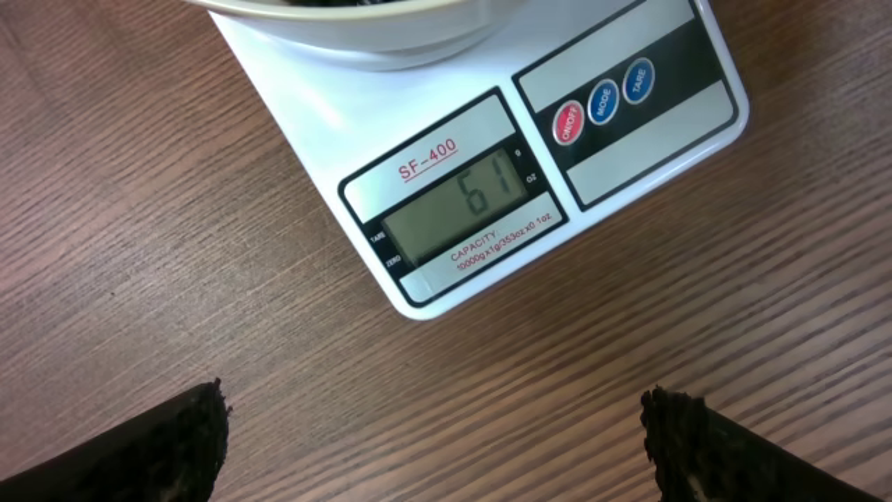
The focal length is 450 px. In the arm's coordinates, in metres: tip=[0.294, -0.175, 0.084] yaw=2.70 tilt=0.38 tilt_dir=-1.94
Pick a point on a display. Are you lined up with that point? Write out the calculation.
Display: pixel (484, 188)
Spot straight below the gripper: (451, 316)
Error right in the picture ≈ 0.011 m
Error up in the picture ≈ 0.051 m
Picture right, in the arm's axes = (cos(yaw), sin(yaw)) = (cos(2.70), sin(2.70)) = (-0.904, 0.427)
Picture up, in the arm's axes = (-sin(yaw), cos(yaw)) = (-0.427, -0.904)
Move = error right × picture right + error up × picture up = 0.011 × (-0.904, 0.427) + 0.051 × (-0.427, -0.904) = (-0.032, -0.041) m
Goal = tip + move = (0.294, -0.175) + (-0.032, -0.041) = (0.262, -0.216) m
Distance to move = √((-0.032)² + (-0.041)²) = 0.052 m
Lined up (within 0.02 m)? 0.052 ≥ 0.02, so no
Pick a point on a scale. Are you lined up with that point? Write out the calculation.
Scale: pixel (475, 152)
Spot straight below the gripper: (451, 316)
Error right in the picture ≈ 0.009 m
Error up in the picture ≈ 0.064 m
Picture right, in the arm's axes = (cos(yaw), sin(yaw)) = (cos(2.70), sin(2.70)) = (-0.904, 0.427)
Picture up, in the arm's axes = (-sin(yaw), cos(yaw)) = (-0.427, -0.904)
Move = error right × picture right + error up × picture up = 0.009 × (-0.904, 0.427) + 0.064 × (-0.427, -0.904) = (-0.035, -0.054) m
Goal = tip + move = (0.294, -0.175) + (-0.035, -0.054) = (0.259, -0.229) m
Distance to move = √((-0.035)² + (-0.054)²) = 0.064 m
Lined up (within 0.02 m)? 0.064 ≥ 0.02, so no
